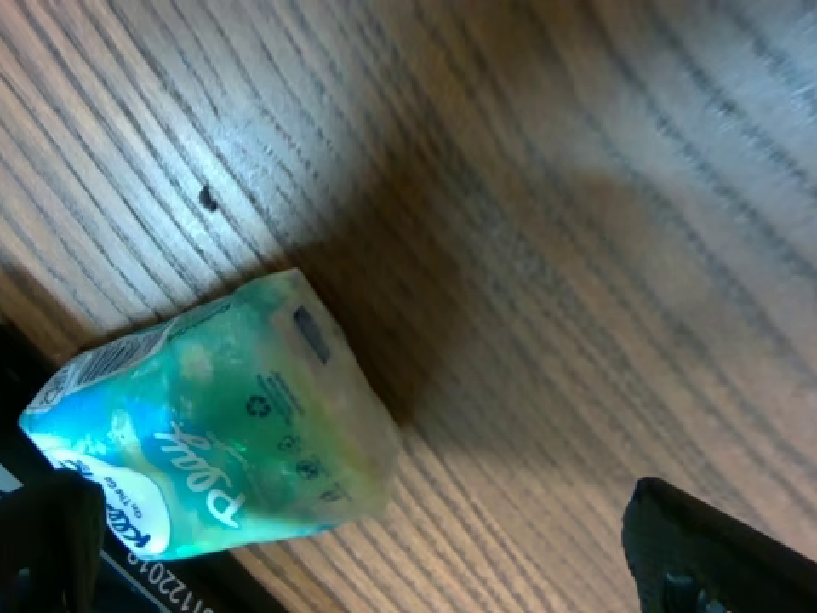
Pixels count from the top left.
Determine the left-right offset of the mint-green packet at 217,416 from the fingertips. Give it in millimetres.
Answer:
26 millimetres to the left
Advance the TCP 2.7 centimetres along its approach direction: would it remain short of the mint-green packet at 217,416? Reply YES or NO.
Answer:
NO
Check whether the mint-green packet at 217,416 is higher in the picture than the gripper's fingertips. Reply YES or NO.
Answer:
YES
